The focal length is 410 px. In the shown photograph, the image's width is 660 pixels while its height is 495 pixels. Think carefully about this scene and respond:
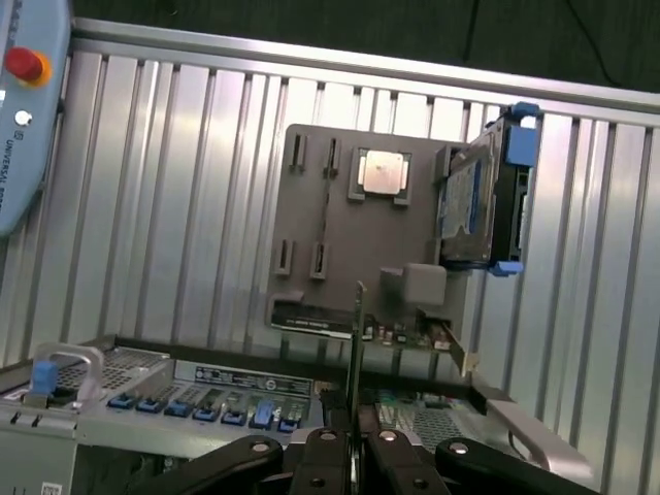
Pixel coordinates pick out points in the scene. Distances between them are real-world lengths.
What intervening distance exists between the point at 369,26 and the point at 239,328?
117.8 cm

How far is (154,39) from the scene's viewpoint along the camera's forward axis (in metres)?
0.437

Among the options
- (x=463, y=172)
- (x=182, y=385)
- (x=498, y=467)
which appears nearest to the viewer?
(x=498, y=467)

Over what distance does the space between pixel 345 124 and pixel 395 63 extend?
0.282ft

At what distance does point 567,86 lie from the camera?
0.435 metres

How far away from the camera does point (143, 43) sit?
0.443 metres

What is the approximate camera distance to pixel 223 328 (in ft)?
1.407

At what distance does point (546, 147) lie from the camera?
43.4cm

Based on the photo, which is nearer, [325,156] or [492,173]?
[492,173]

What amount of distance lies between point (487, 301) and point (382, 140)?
0.204m

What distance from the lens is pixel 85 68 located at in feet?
1.430

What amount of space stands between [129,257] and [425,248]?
0.314 meters

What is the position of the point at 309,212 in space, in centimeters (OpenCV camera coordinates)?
(-2.0, -4.1, 42.2)

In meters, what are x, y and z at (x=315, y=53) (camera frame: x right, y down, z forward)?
(-0.015, -0.216, 0.437)

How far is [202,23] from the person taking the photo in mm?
1258

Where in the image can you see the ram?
(358,345)

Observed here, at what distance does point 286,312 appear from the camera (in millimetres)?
366
